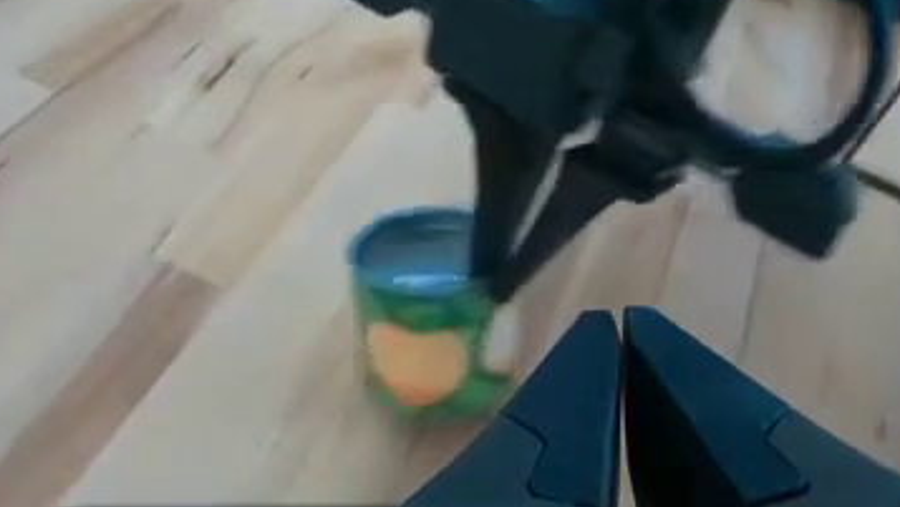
- Before the grasp: does the small can at (437, 336) fit within a 1 inch grip aperture?
A: No B: Yes
- A
- The small can at (437, 336), length end to end?
A: 1.8 inches B: 0.9 inches C: 6.4 inches D: 3.4 inches
- D
